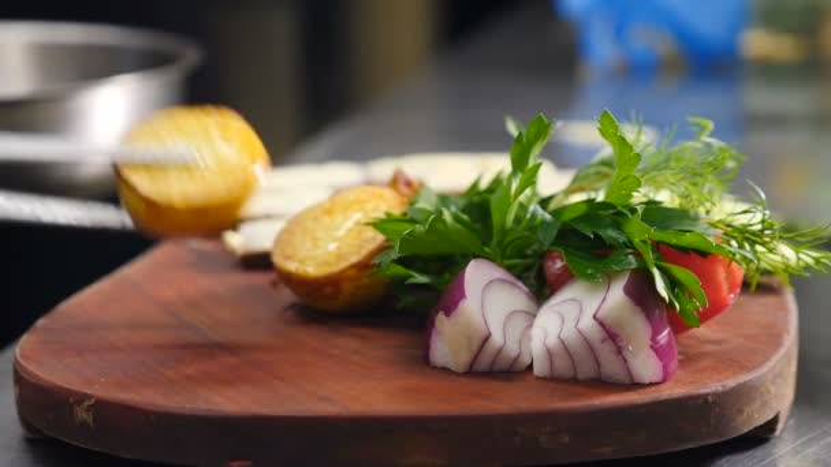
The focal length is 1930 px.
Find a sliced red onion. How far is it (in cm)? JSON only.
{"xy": [604, 332], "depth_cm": 69.9}
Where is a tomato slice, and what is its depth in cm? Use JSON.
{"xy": [711, 281], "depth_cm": 72.0}
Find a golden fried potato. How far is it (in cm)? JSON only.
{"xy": [194, 182], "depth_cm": 76.0}
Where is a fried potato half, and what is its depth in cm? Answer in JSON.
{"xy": [336, 249], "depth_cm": 77.6}
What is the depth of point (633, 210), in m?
0.72
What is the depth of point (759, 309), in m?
0.78
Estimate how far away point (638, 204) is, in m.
0.73
